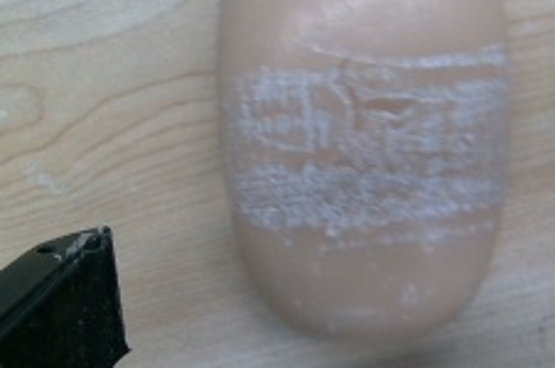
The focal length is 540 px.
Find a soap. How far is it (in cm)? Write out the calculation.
Location: (364, 141)
Edges: (224, 143), (507, 143)
Size in the image = 507 - 224 = 283 px
Actual size ≈ 5.4 cm
Distance = focal length · actual size / size in the image = 540 · 5.4 / 283 = 10.3 cm
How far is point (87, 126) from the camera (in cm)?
12.3
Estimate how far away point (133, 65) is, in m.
0.119
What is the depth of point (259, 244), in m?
0.107
